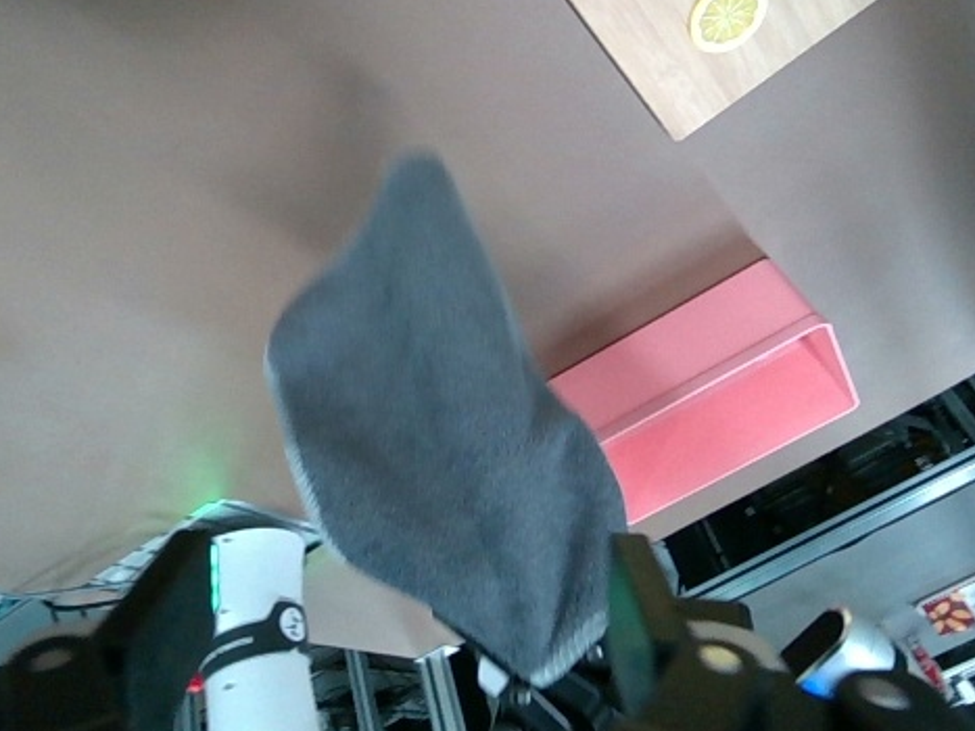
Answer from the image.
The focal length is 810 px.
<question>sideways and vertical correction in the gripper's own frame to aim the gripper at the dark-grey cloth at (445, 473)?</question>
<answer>right: 0.2 in, down: 0.9 in</answer>
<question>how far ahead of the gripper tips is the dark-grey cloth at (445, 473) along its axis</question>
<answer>4.4 in</answer>
